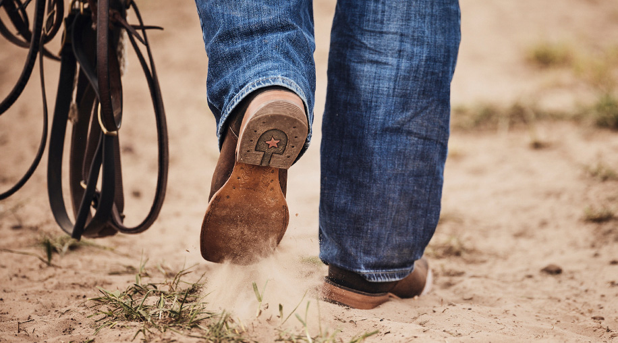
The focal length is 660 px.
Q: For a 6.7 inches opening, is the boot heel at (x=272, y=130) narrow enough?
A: yes
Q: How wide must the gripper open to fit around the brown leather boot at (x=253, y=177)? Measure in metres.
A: 0.095
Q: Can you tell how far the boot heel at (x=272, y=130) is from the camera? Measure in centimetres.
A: 81.9
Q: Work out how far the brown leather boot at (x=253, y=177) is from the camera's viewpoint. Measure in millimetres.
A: 876
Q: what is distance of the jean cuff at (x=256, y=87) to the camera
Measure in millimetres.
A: 836
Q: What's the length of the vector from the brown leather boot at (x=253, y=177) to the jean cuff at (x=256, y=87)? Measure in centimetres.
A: 12.1
